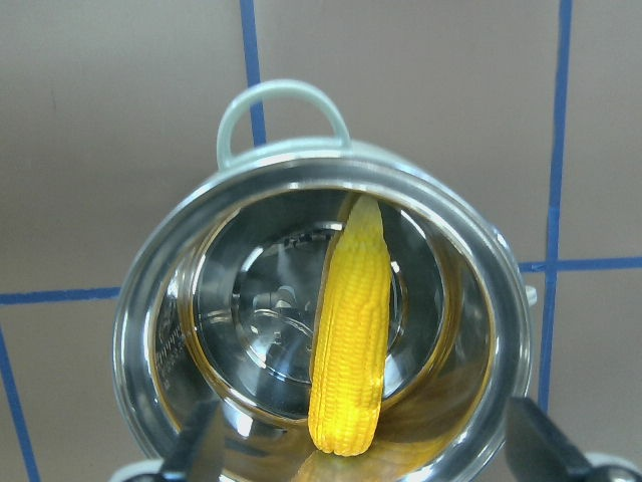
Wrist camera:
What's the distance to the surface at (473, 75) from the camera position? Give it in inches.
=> about 14.0 inches
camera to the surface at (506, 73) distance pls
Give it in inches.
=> about 14.0 inches
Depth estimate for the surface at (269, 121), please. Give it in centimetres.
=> about 35.9 centimetres
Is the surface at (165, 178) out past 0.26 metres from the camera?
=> yes
